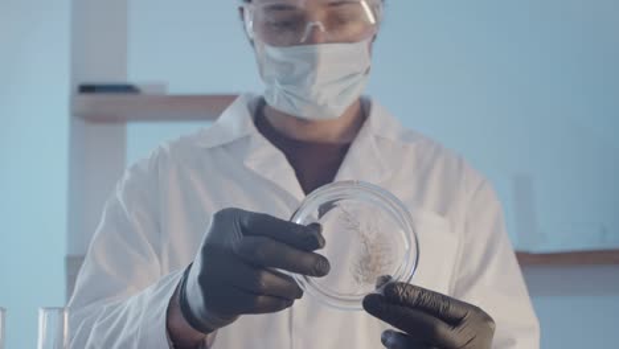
**Between the white face mask seen at 314,77 and the point at 512,212, what's the distance?
1: 0.44 meters 2: 2.48 meters 3: 1.39 meters 4: 0.78 meters**
4

**How long would a straight line from the lab coat collar seen at 275,165 to the black latex glove seen at 247,267 be?
1: 0.15 meters 2: 0.28 meters**
2

**which of the black latex glove seen at 247,267 and the lab coat collar seen at 275,165 does the camera see from farther away
1: the lab coat collar 2: the black latex glove**
1

**Is the white face mask seen at 314,77 more distant from the camera than 3 meters?
1: Yes 2: No**
2

**Tell me if the point at 229,191 is nearer to the camera than 0.7 meters.
1: No 2: Yes**
1

